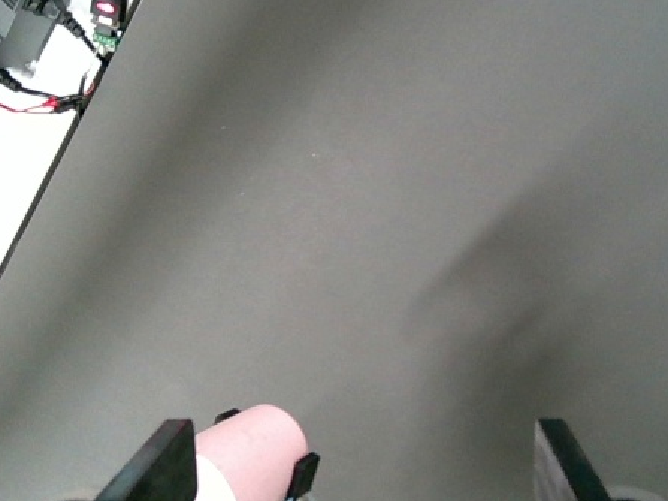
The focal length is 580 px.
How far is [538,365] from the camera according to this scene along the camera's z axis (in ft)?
1.92

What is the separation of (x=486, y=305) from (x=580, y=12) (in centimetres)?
29.0

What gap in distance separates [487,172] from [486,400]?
25.0cm

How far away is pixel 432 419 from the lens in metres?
0.65

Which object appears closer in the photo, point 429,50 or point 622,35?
point 622,35

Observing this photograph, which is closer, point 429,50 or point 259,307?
point 429,50

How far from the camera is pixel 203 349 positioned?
2.397 ft

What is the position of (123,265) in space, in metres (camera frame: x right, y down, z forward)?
(-0.254, 0.018, 0.731)

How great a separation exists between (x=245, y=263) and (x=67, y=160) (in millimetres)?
247

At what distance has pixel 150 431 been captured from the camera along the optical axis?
81.2 cm

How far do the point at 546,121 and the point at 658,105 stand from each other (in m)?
0.10

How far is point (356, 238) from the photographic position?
61.0 cm

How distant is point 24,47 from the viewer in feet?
2.14

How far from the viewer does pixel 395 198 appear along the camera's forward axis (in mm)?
581

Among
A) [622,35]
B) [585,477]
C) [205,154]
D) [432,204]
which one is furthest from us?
[205,154]

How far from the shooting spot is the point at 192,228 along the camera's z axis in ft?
2.22

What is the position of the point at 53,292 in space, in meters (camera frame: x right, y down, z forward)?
(-0.361, 0.054, 0.786)

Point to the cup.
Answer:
[256, 453]
